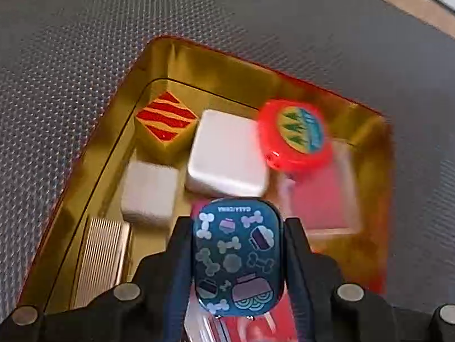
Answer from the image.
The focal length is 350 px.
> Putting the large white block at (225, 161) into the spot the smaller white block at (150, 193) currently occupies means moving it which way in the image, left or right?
left
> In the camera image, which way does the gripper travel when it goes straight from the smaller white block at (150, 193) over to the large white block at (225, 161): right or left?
right
